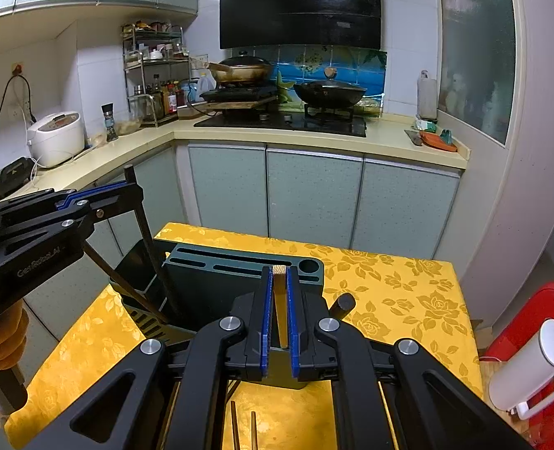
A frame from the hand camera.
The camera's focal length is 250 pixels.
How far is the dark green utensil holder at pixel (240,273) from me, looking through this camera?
The estimated depth of the dark green utensil holder at pixel (240,273) from the camera is 9.0 in.

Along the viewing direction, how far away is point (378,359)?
As far as I can tell, point (378,359) is 2.7 in from the camera.

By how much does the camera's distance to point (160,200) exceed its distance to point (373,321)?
The depth of point (160,200) exceeds that of point (373,321) by 27.0 in.

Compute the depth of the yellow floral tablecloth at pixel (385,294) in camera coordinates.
The distance from the camera to the yellow floral tablecloth at pixel (385,294) is 15.8 in.

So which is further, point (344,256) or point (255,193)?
Between point (344,256) and point (255,193), the object deeper in the scene is point (255,193).

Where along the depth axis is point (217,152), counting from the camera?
Point (217,152) sits 39.5 in from the camera.

